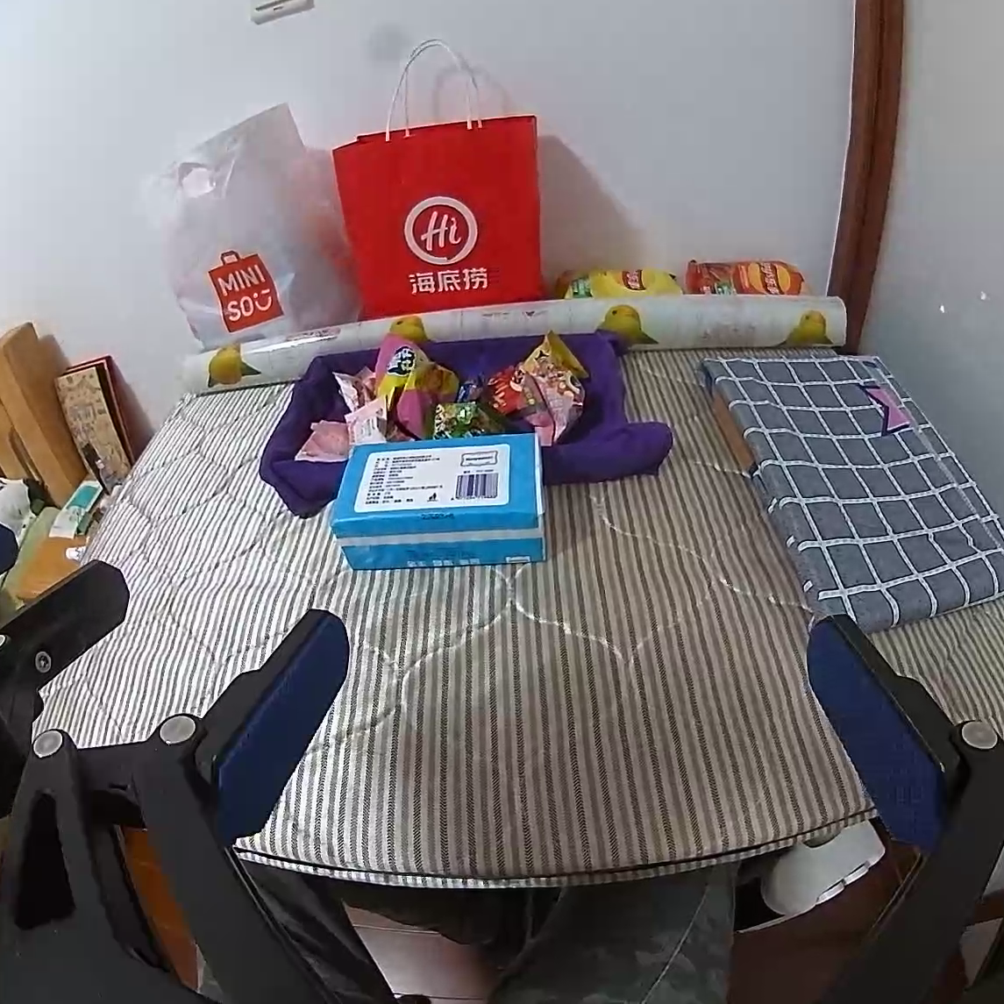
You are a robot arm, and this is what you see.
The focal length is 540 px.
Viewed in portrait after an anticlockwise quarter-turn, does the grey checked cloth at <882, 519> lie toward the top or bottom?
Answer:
top
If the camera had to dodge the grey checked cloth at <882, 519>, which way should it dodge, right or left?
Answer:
left
